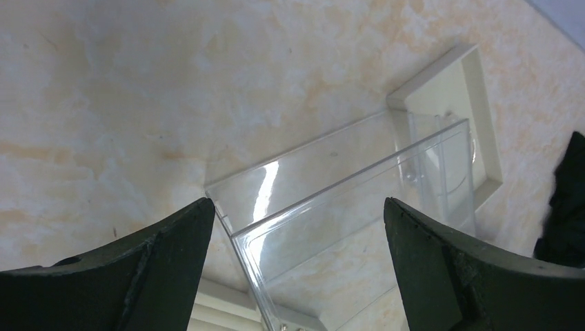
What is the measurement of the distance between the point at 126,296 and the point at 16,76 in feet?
0.733

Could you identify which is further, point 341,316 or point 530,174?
point 530,174

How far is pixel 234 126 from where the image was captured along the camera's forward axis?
11.07 inches

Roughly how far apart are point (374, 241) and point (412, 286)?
300mm

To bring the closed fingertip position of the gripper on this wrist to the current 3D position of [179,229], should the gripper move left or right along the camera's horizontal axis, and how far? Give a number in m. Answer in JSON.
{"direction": "left", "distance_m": 0.042}

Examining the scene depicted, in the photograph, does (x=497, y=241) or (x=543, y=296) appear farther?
(x=497, y=241)

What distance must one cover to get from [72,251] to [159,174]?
0.093 m

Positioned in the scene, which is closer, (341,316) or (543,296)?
(543,296)

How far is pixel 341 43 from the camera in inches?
12.20

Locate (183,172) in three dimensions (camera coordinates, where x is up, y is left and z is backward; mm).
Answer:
(-6, 104, -270)

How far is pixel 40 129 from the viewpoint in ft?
0.715

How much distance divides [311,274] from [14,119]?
1.034 ft

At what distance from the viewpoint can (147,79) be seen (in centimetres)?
24.1

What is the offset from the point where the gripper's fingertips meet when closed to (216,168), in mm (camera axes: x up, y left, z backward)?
(16, 76, -134)

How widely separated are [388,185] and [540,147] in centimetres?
35.8

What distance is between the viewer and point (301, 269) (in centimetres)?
35.5

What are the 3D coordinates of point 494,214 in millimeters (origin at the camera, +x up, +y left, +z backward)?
(-85, -346, -517)

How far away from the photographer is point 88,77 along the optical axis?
0.223m

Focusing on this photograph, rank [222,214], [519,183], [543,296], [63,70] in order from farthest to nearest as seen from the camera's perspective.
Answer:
[519,183] → [222,214] → [63,70] → [543,296]

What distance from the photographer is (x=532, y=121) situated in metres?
0.500

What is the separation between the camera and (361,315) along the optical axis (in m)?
0.425

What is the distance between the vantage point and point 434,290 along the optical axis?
0.306 feet

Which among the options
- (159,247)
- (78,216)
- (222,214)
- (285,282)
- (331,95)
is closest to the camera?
(159,247)

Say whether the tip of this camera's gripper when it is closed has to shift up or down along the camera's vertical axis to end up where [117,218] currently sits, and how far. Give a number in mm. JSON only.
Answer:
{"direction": "down", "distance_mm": 27}

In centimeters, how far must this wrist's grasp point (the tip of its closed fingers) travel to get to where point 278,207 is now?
17.7

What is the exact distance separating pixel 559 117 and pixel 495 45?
9.62 inches

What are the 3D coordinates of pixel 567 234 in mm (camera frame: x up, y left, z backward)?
(-134, -529, -577)
